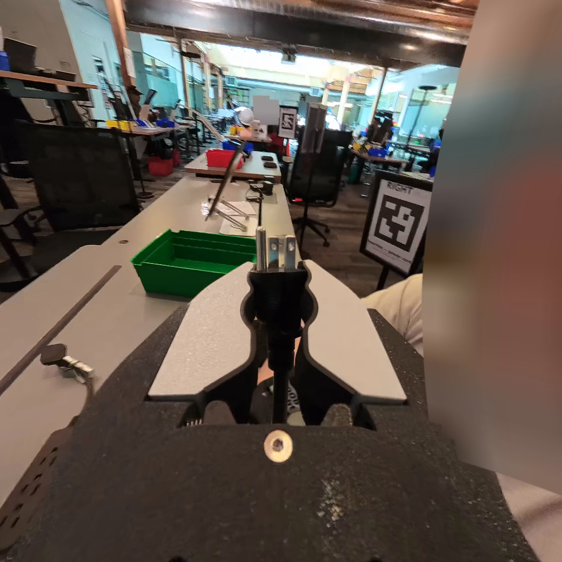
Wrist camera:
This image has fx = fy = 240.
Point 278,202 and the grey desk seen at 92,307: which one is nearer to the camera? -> The grey desk seen at 92,307.
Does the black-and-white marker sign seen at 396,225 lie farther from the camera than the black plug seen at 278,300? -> Yes.
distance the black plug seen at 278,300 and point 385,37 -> 22.8 ft.
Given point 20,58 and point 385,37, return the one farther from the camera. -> Point 385,37.
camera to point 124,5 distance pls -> 14.3 ft.
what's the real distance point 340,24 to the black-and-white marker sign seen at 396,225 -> 20.0 ft.
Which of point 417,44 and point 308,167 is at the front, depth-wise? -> Point 308,167.
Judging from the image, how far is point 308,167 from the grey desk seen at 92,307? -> 6.7 ft.
